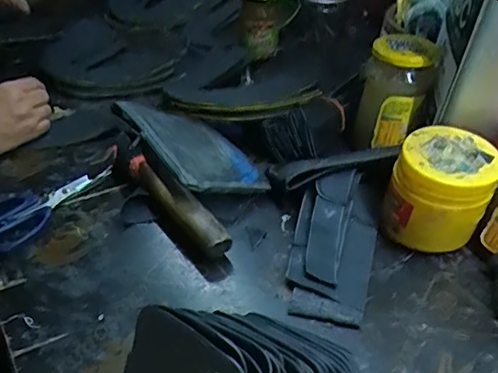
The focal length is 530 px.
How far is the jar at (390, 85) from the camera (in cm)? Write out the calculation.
Edge pixels: (407, 33), (384, 147)
Real size ≈ 13.5 cm
Size in the image = √((407 − 384)² + (147 − 33)²) = 116 px
Distance from the camera = focal length × real size / size in the image = 530 × 13.5 / 116 = 61.7 cm
